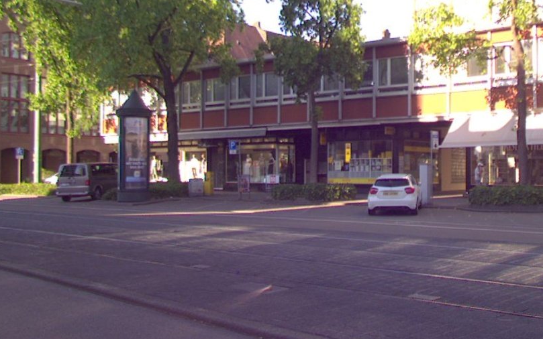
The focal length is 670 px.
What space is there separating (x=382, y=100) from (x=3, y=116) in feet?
165

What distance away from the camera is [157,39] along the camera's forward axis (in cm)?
3651

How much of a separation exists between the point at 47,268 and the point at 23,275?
1.04 ft

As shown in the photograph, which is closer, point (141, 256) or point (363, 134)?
point (141, 256)

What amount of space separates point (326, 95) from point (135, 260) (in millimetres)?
27642

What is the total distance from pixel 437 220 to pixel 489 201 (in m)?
3.46

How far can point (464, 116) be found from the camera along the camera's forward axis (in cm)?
3127

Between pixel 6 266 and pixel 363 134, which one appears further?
pixel 363 134

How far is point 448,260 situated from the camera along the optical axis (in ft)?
32.2

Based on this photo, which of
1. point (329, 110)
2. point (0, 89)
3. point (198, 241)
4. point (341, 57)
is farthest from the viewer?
point (0, 89)

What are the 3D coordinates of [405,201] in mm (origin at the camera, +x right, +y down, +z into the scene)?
(4690, 1104, 22905)

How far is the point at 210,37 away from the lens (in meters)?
38.2

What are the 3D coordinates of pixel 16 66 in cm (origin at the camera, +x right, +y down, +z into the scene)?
(-2337, -937, 6608)

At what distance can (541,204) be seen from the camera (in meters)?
23.1

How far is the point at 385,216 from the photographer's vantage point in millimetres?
23877

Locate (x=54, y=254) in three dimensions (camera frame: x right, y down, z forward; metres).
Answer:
(-3.52, 1.35, 11.67)

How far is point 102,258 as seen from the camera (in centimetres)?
1100

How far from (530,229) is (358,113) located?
60.5 ft

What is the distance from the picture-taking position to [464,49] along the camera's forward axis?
25628 mm

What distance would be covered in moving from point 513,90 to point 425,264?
2223 cm

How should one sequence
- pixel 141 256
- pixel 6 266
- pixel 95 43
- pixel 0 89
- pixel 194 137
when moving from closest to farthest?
pixel 6 266 < pixel 141 256 < pixel 95 43 < pixel 194 137 < pixel 0 89

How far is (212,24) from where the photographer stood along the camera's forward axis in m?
33.5

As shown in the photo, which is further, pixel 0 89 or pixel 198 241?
pixel 0 89
